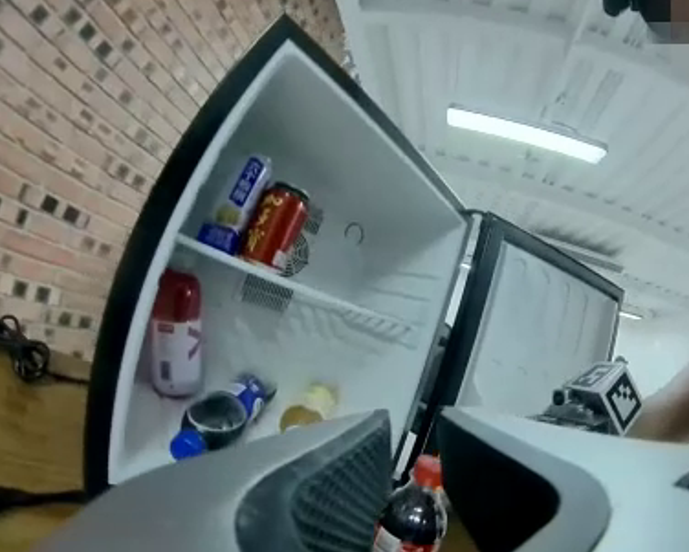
[request] Depth comparison between the point at x=328, y=329 and the point at x=600, y=83: which is farther? Answer in a sentence.
[reply] The farther one is the point at x=600, y=83.
[request] Can you tell how far the point at x=363, y=279 is from the camera? Answer in a sentence.
[reply] Its depth is about 23.2 inches.
[request] How far does the point at x=484, y=28 sit from the point at x=629, y=178? Tell me briefly.
[reply] About 80.8 inches, straight-line.
[request] At what distance from the camera does the point at x=200, y=224 appear? Tell me briefly.
[reply] Roughly 13.7 inches.
[request] Tell me how far into the scene the point at x=484, y=28 sits, measured from the camera. Answer in a sentence.
[reply] It's about 51.5 inches away.
[request] How far into the scene is the point at x=629, y=178, counting from the camera? Tell me briefly.
[reply] About 67.8 inches.
